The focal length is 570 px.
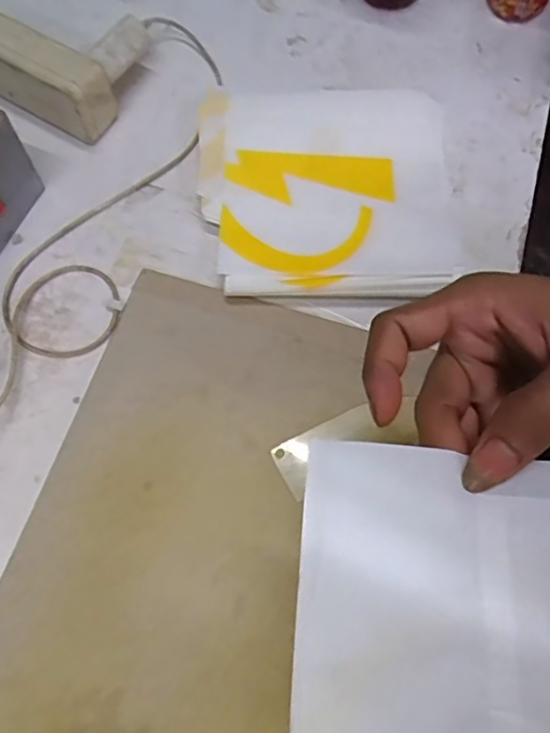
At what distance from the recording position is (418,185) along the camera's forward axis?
461 millimetres

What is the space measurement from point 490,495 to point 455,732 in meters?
0.08

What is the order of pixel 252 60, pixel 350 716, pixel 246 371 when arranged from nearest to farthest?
pixel 350 716
pixel 246 371
pixel 252 60

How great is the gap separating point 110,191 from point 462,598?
1.329 feet

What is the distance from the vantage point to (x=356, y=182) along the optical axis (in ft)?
1.48

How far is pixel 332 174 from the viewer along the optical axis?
1.488 feet

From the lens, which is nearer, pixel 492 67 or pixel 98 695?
pixel 98 695

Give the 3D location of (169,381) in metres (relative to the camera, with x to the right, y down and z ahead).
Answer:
(-0.076, 0.011, 0.411)

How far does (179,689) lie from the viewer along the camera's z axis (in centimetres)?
34.0

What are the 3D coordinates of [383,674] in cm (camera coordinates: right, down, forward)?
(3.6, 10.1, 18.6)

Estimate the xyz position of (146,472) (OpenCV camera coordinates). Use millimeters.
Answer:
(-88, 72, 387)

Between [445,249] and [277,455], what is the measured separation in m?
0.20

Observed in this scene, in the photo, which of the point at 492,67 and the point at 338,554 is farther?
the point at 492,67

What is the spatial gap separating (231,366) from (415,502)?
0.23 m

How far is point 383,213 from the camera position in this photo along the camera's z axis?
44.0 centimetres

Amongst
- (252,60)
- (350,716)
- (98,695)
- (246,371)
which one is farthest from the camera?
(252,60)

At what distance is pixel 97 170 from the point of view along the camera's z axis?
479 mm

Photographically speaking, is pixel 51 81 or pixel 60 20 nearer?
pixel 51 81

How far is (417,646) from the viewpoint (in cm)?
18.9

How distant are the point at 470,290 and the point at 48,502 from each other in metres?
0.30

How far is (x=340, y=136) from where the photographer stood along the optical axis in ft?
1.52

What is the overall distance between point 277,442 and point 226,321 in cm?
9.9

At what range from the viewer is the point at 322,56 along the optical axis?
53.3cm
